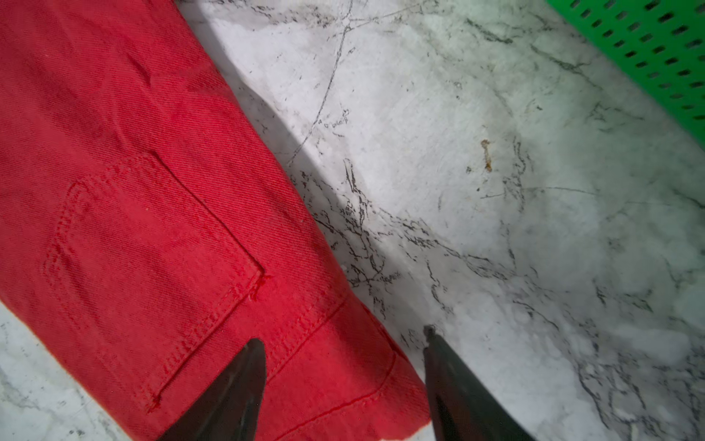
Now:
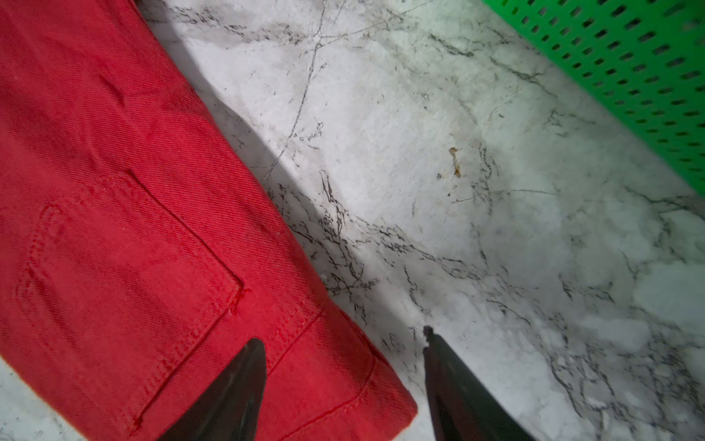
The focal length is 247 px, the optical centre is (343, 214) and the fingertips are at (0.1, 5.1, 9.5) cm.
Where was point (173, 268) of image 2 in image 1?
[194, 251]
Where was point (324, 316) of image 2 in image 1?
[346, 307]
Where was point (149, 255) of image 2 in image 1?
[171, 236]
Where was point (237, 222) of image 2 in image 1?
[260, 208]
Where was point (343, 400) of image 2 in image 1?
[362, 393]
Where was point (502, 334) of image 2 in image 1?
[528, 337]
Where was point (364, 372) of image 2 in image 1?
[384, 367]
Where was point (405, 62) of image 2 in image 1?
[439, 48]
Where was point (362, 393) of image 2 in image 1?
[382, 387]
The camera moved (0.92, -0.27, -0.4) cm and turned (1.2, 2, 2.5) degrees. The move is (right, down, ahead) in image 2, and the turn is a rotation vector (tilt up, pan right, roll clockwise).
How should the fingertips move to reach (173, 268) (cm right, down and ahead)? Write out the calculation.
In image 1: (194, 251)
Lens distortion: small, but non-square pixels can throw off triangulation
Estimated depth ≈ 15.0 cm
Right of the camera ≈ -10.4 cm
Down from the camera ≈ 3.1 cm
From the fingertips = (right, down, depth) - fingertips = (-10.4, 3.1, 15.0) - (0.1, 5.1, 9.5) = (-10.5, -2.0, 5.5) cm
Between the fingers? no
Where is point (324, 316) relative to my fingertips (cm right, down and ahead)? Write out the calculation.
In image 1: (346, 307)
Lens distortion: small
Corrected for the turn = (346, 307) rotated by (-1.2, -2, -2.5) degrees = (342, 313)
Parallax in x = 342 - 324 = 18 px
Pixels from centre = 342 - 343 = -1 px
Depth = (focal length * move right - pixels from centre * move ahead) / parallax = (247 * 0.92 - (-1) * (-0.4)) / 18 = (227.24 - 0.4) / 18 = 226.84 / 18 = 12.6 cm
Right of the camera ≈ -1.0 cm
Down from the camera ≈ 4.9 cm
From the fingertips = (right, down, depth) - fingertips = (-1.0, 4.9, 12.6) - (0.1, 5.1, 9.5) = (-1.1, -0.2, 3.1) cm
Between the fingers? no
